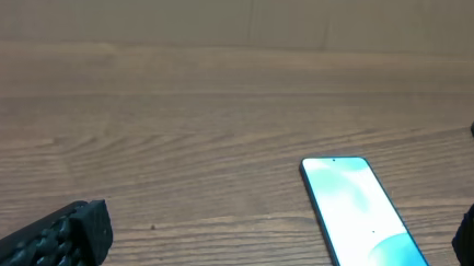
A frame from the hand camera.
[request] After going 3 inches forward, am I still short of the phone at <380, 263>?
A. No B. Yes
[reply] B
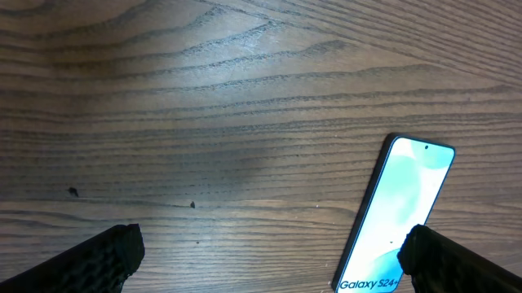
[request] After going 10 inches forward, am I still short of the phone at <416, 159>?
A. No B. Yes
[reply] A
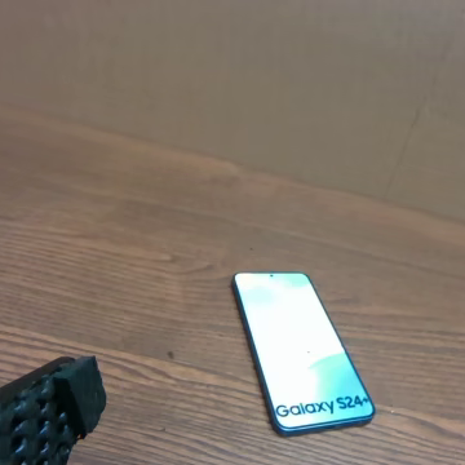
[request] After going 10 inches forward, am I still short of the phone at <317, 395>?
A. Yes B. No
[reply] B
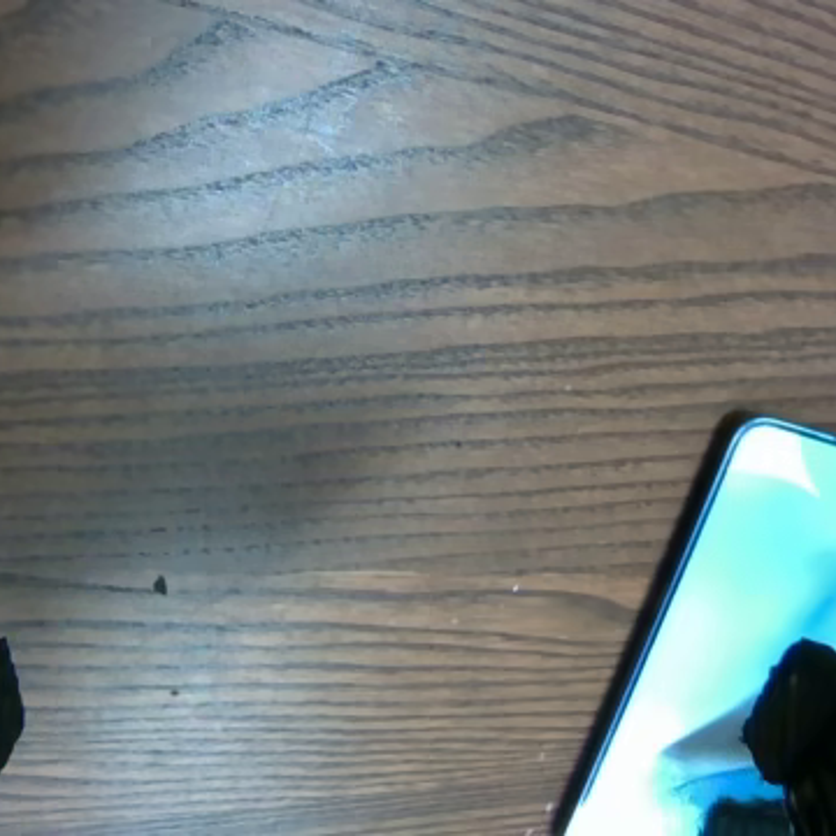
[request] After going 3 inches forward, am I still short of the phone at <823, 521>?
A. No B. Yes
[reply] B
